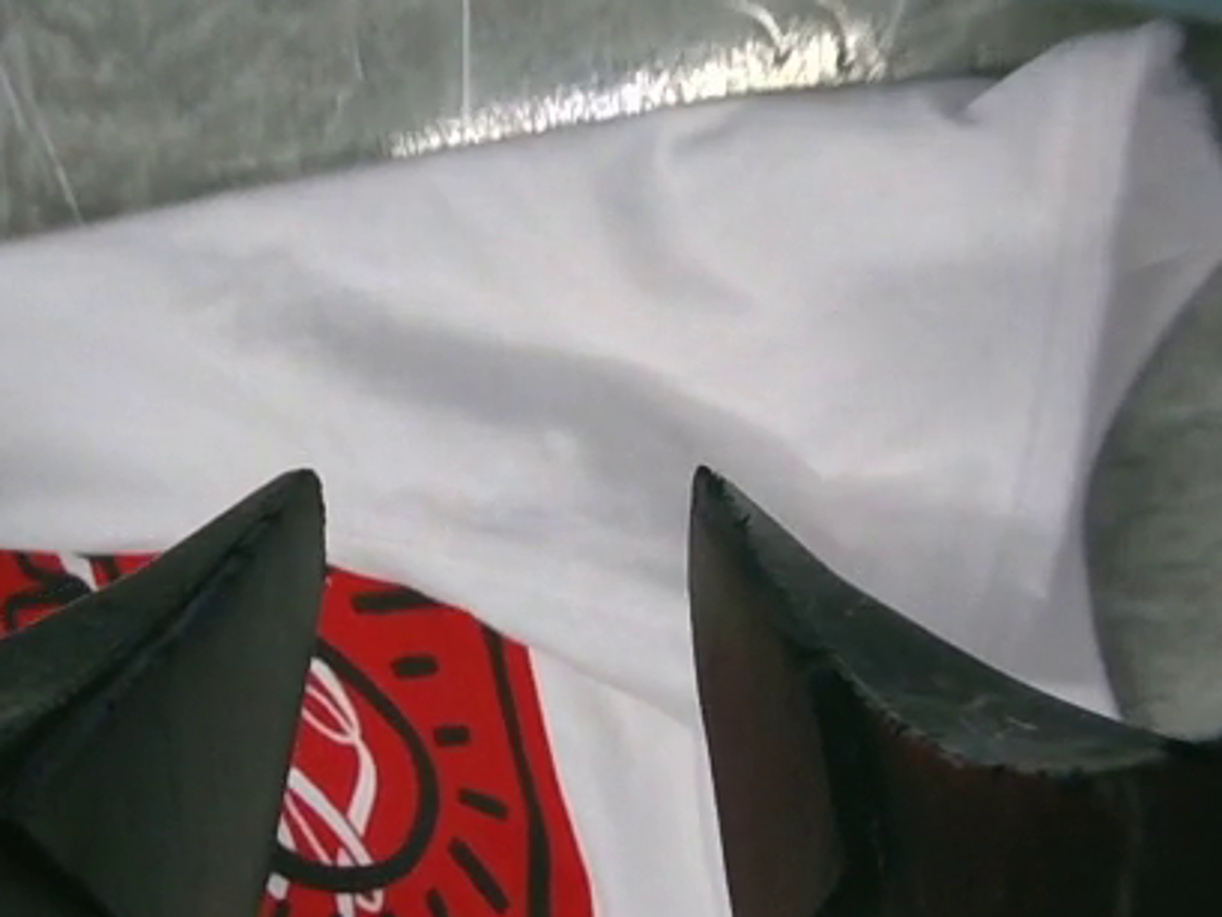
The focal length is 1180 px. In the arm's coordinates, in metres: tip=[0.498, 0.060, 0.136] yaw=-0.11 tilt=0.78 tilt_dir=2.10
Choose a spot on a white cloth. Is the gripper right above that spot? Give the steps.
White cloth: at (882, 306)
Where the gripper would land: (798, 314)
Error right in the picture ≈ 0.018 m
Error up in the picture ≈ 0.004 m
Picture right, in the arm's axes = (cos(yaw), sin(yaw)) = (cos(-0.11), sin(-0.11)) = (0.994, -0.110)
Picture up, in the arm's axes = (-sin(yaw), cos(yaw)) = (0.110, 0.994)
Move = error right · picture right + error up · picture up = 0.018 · (0.994, -0.110) + 0.004 · (0.110, 0.994) = (0.018, 0.002) m
Target = tip + move = (0.498, 0.060) + (0.018, 0.002) = (0.516, 0.062) m
Distance to move = √(0.018² + 0.002²) = 0.018 m
Lined up (within 0.02 m)? 0.018 < 0.02, so yes
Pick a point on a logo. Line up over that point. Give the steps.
Logo: at (431, 897)
Where the gripper would land: (798, 314)
Error right in the picture ≈ -0.094 m
Error up in the picture ≈ -0.180 m
Picture right, in the arm's axes = (cos(yaw), sin(yaw)) = (cos(-0.11), sin(-0.11)) = (0.994, -0.110)
Picture up, in the arm's axes = (-sin(yaw), cos(yaw)) = (0.110, 0.994)
Move = error right · picture right + error up · picture up = -0.094 · (0.994, -0.110) + (-0.180) · (0.110, 0.994) = (-0.113, -0.169) m
Target = tip + move = (0.498, 0.060) + (-0.113, -0.169) = (0.385, -0.109) m
Distance to move = √((-0.113)² + (-0.169)²) = 0.203 m
Lined up to begin with (within 0.02 m)? 0.203 ≥ 0.02, so no
